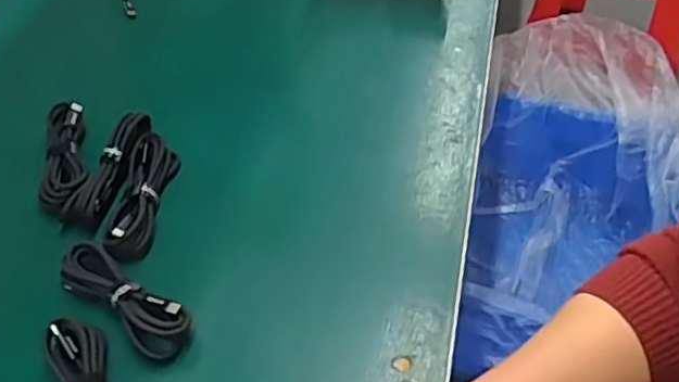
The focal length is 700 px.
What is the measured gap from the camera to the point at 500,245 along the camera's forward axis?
145.5 cm

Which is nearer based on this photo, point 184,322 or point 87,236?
point 184,322

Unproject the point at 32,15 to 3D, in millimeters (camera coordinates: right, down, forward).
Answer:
(-321, -183, 728)

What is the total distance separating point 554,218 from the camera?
148.0 cm

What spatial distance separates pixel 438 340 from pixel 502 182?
1160 millimetres

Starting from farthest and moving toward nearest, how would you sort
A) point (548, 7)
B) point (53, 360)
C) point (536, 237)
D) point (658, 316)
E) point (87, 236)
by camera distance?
point (548, 7) > point (536, 237) > point (87, 236) > point (53, 360) > point (658, 316)

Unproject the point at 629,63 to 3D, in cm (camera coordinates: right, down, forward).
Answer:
(61.0, -26.8, 148.9)

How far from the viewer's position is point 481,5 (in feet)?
2.382

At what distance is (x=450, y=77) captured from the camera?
0.640 metres

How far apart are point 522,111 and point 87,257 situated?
3.735 feet

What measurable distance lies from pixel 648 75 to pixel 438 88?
3.334 ft

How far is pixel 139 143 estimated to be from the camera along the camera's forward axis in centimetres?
55.6

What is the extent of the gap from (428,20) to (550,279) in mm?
848

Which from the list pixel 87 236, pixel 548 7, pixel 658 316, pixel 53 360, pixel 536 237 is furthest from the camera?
pixel 548 7

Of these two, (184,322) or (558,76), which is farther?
(558,76)

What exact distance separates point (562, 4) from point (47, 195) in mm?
2056

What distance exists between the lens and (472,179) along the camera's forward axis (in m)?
0.554

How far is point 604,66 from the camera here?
5.063 ft

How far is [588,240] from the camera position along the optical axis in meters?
1.458

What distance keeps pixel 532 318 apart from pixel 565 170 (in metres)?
0.564

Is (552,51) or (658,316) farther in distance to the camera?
(552,51)

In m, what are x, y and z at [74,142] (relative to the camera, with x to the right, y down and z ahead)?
(-0.213, -0.039, 0.559)

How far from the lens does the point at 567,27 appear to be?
5.103 ft
